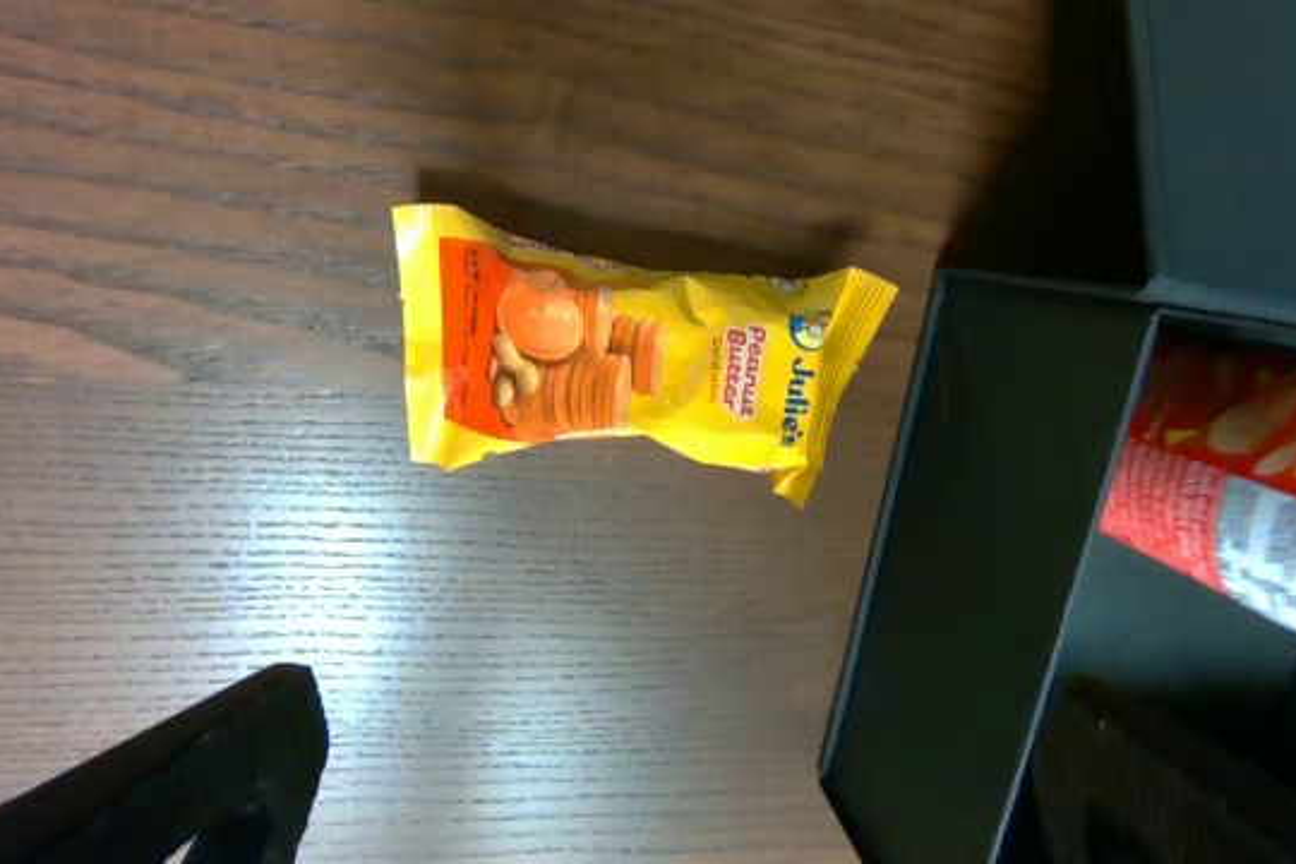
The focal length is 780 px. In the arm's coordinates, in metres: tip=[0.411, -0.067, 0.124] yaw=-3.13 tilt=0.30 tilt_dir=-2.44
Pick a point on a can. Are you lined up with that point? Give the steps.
Can: pixel (1275, 478)
Spot straight below the gripper: (558, 429)
Gap right in the image ≈ 0.164 m
Gap up in the image ≈ 0.000 m
Image right, in the arm's axes = (cos(yaw), sin(yaw)) = (cos(-3.13), sin(-3.13)) = (-1.000, -0.012)
Image up, in the arm's axes = (-sin(yaw), cos(yaw)) = (0.012, -1.000)
Move = gap right · image right + gap up · image up = 0.164 · (-1.000, -0.012) + 0.000 · (0.012, -1.000) = (-0.164, -0.002) m
Target = tip + move = (0.411, -0.067) + (-0.164, -0.002) = (0.247, -0.069) m
Length of the move = √((-0.164)² + (-0.002)²) = 0.164 m
Lined up (within 0.02 m)? 0.164 ≥ 0.02, so no
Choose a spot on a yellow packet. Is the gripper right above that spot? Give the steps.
Yellow packet: pixel (570, 346)
Spot straight below the gripper: (558, 429)
Gap right in the image ≈ 0.000 m
Gap up in the image ≈ 0.029 m
Image right, in the arm's axes = (cos(yaw), sin(yaw)) = (cos(-3.13), sin(-3.13)) = (-1.000, -0.012)
Image up, in the arm's axes = (-sin(yaw), cos(yaw)) = (0.012, -1.000)
Move = gap right · image right + gap up · image up = 0.000 · (-1.000, -0.012) + 0.029 · (0.012, -1.000) = (0.000, -0.029) m
Target = tip + move = (0.411, -0.067) + (0.000, -0.029) = (0.411, -0.096) m
Length of the move = √(0.000² + (-0.029)²) = 0.029 m
Lined up (within 0.02 m)? 0.029 ≥ 0.02, so no
